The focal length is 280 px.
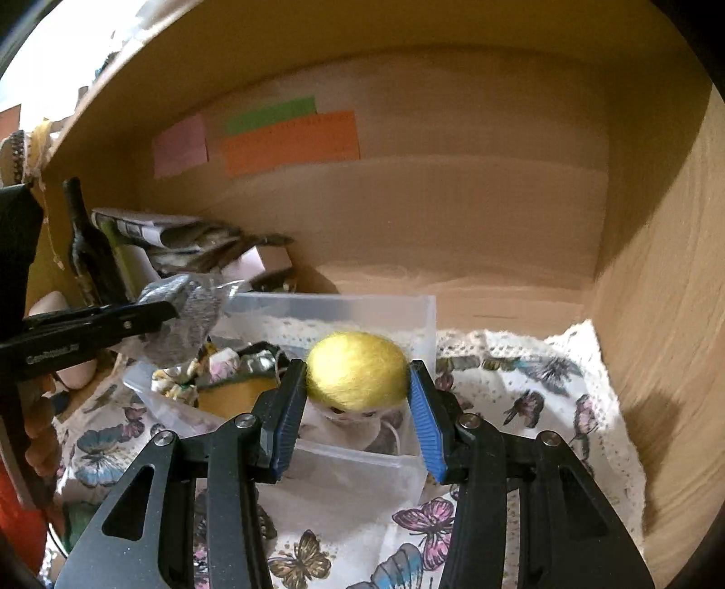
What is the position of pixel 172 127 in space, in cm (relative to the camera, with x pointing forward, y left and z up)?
(32.7, 30.8, 29.1)

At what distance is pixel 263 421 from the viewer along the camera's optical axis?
7.7cm

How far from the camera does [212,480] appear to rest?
4.9 cm

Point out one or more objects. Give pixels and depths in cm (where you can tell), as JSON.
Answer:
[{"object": "clear bin", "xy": [422, 317]}, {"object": "yellow felt ball", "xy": [358, 369], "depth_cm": 10.4}, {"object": "bottle", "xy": [86, 245]}]

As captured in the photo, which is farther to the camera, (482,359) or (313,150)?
(313,150)

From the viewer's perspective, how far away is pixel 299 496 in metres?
0.164

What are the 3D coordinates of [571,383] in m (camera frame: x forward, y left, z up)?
(0.207, -0.215, -0.083)

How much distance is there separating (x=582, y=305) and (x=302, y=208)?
0.414m

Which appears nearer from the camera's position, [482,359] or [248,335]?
[482,359]

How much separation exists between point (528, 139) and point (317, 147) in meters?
0.252

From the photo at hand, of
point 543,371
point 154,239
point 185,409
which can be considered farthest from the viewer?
point 154,239

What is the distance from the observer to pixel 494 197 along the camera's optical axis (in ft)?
0.920

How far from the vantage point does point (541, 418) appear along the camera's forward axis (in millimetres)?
191

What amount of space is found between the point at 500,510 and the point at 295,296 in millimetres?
263

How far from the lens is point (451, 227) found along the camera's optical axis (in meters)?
0.315

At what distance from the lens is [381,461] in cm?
12.4

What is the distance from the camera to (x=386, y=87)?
247 mm

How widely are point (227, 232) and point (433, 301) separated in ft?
1.025
